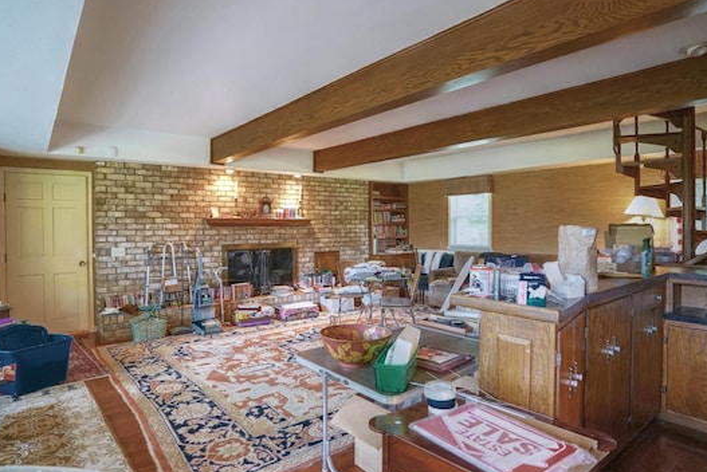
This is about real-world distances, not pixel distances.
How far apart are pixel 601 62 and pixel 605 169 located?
3287 millimetres

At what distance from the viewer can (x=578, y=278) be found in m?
1.97

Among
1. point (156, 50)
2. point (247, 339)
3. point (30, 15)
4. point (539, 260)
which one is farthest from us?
point (539, 260)

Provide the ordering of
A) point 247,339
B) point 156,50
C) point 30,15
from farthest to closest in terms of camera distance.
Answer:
point 247,339 → point 156,50 → point 30,15

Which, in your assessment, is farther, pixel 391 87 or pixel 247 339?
pixel 247 339

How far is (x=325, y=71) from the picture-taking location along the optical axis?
10.5 feet

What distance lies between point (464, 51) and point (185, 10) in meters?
1.60

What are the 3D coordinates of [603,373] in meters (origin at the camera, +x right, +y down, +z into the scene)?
(1.37, 0.75, 2.21)

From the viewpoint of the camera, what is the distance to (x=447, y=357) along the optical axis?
2.07 m

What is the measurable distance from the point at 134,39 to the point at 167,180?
3.54 metres

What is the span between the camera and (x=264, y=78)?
132 inches

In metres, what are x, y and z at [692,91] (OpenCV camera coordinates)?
(2.56, -1.09, 2.96)

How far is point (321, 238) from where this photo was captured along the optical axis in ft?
24.8

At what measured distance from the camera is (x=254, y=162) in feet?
20.6

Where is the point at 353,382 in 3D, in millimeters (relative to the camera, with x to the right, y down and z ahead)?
(3, 653, 1858)

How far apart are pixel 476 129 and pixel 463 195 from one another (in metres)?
3.25

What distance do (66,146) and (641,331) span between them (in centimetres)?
594

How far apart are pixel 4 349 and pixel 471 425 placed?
4.01 metres

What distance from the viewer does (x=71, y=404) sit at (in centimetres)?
340

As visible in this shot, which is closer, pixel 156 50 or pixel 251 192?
pixel 156 50

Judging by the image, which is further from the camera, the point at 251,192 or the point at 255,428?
the point at 251,192

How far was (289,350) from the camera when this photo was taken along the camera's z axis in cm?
474

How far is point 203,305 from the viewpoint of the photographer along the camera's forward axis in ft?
19.2
